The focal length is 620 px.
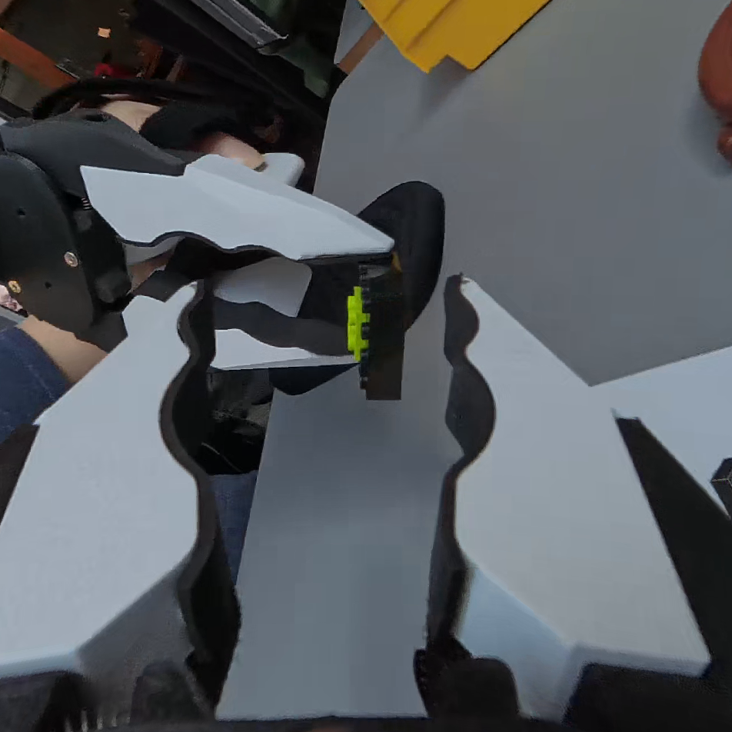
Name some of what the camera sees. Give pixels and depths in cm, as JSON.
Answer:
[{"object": "grey table", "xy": [635, 198], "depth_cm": 27.1}]

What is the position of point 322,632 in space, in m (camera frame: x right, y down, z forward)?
(-0.023, 0.137, 0.327)

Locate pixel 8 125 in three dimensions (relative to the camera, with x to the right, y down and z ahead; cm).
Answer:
(-11.8, -7.9, 19.4)

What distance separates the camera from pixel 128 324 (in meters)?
0.227

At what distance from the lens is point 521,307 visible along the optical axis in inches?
11.88

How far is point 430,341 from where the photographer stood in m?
0.352

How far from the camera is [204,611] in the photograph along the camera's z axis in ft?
0.247

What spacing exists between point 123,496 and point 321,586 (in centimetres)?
28.5

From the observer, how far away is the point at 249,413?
851 millimetres

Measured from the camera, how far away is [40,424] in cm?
9.1

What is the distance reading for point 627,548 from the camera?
0.075m

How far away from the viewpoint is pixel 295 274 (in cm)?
23.8
